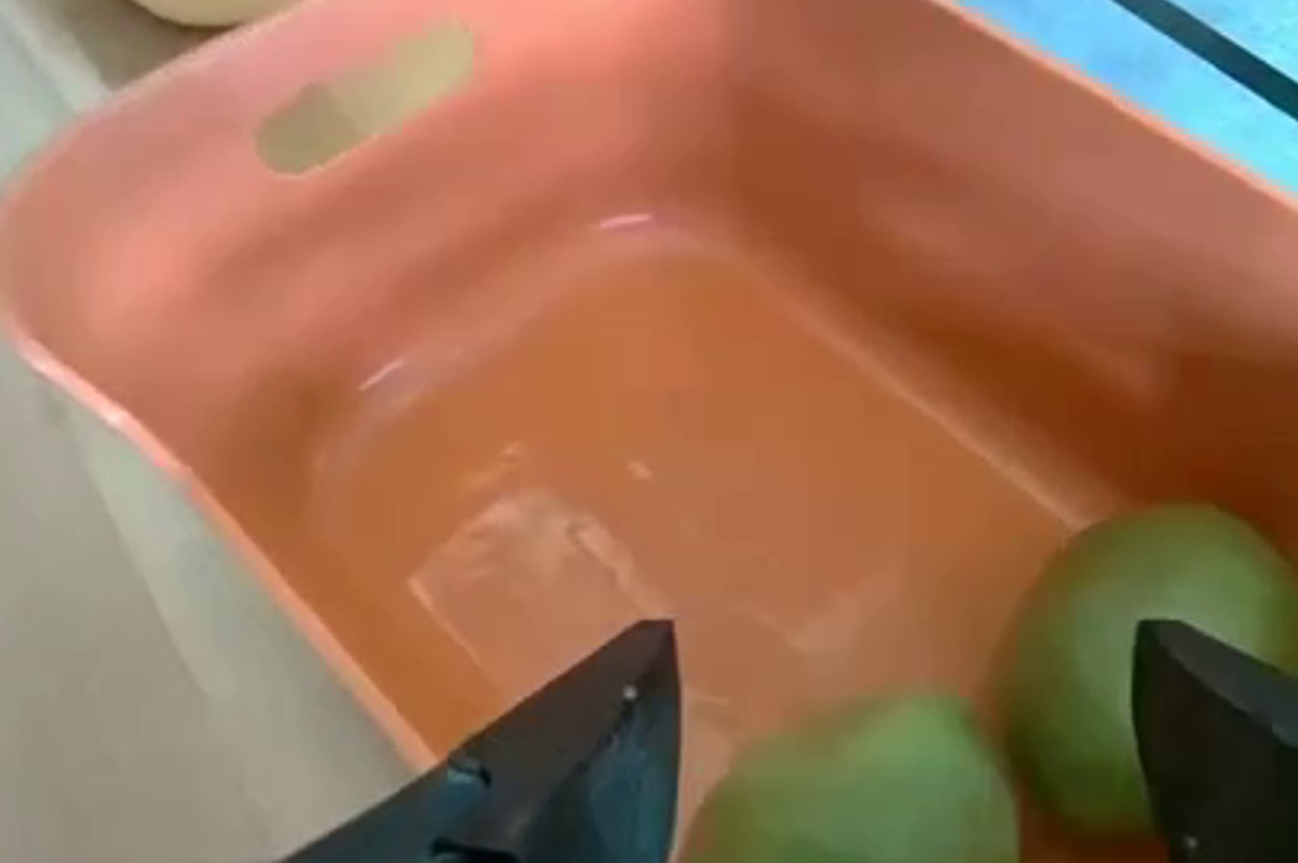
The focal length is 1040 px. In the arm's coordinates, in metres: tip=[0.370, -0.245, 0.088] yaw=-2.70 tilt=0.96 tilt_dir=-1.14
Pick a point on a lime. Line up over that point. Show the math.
Lime: pixel (848, 858)
Going straight down, the gripper lands at: (875, 813)
Offset right in the picture: about -0.004 m
Offset up in the picture: about -0.006 m
Picture right, in the arm's axes = (cos(yaw), sin(yaw)) = (cos(-2.70), sin(-2.70)) = (-0.904, -0.427)
Picture up, in the arm's axes = (-sin(yaw), cos(yaw)) = (0.427, -0.904)
Move = offset right * picture right + offset up * picture up = -0.004 * (-0.904, -0.427) + (-0.006) * (0.427, -0.904) = (0.001, 0.007) m
Target = tip + move = (0.370, -0.245) + (0.001, 0.007) = (0.371, -0.238) m
Length of the move = sqrt(0.001^2 + 0.007^2) = 0.007 m
Lined up before moving (within 0.02 m)? 0.007 < 0.02, so yes
